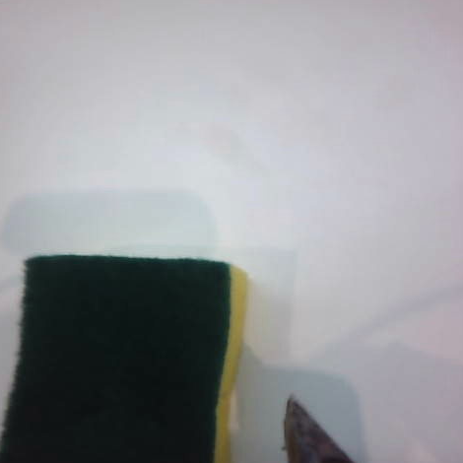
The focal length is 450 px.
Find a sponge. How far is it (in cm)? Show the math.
Pixel: (126, 365)
Edge pixels: (18, 361), (236, 368)
Size in pixels = √((236 - 18)² + (368 - 361)²) = 218 px
True size ≈ 7.0 cm
Distance = focal length × true size / size in pixels = 450 × 7.0 / 218 = 14.4 cm
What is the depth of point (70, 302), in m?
0.143
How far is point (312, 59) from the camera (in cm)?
17.1
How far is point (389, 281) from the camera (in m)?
0.142
